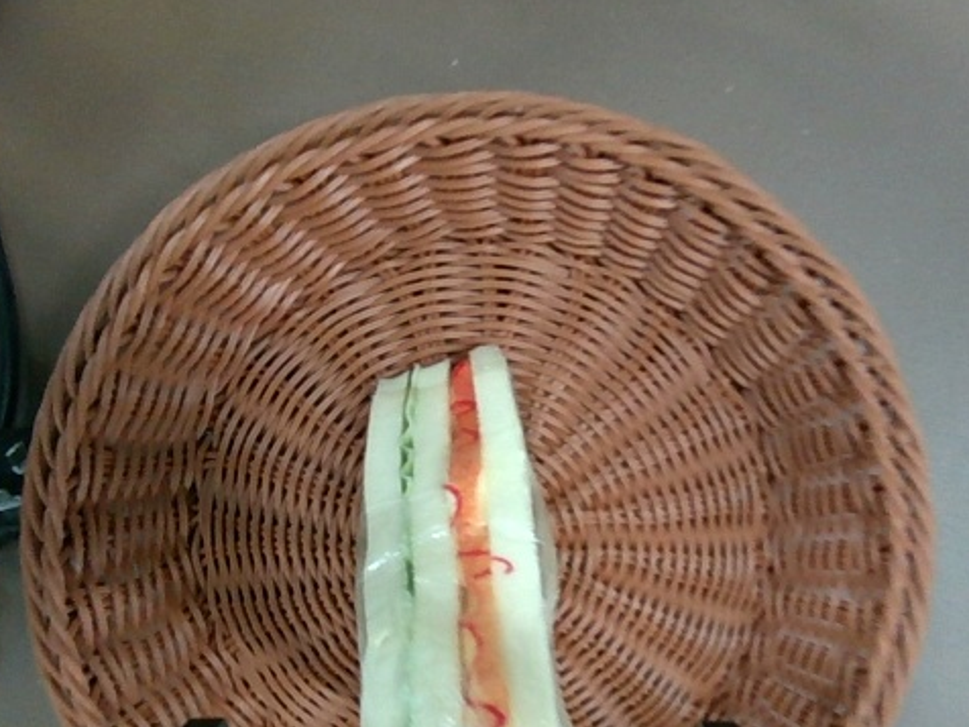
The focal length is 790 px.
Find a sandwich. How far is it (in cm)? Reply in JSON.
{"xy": [459, 618], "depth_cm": 21.1}
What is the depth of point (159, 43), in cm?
29.0
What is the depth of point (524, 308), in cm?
28.7
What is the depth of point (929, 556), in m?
0.255
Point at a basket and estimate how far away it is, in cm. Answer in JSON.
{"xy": [729, 349], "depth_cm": 28.3}
